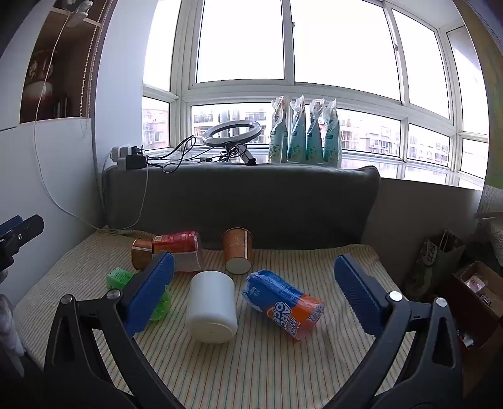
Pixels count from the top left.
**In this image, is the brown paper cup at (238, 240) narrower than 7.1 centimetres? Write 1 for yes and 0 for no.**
1

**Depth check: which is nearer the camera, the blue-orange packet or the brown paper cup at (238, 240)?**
The blue-orange packet

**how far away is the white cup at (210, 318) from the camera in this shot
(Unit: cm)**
19.8 centimetres

